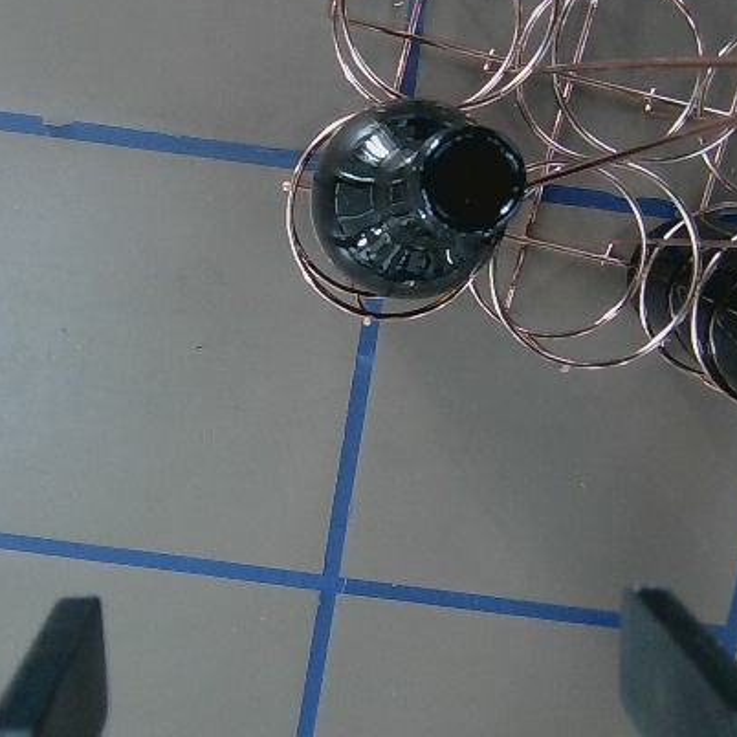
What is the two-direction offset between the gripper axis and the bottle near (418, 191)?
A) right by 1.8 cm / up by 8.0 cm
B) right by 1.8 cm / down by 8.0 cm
A
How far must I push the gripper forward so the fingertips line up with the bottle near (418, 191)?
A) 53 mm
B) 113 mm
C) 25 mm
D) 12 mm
A
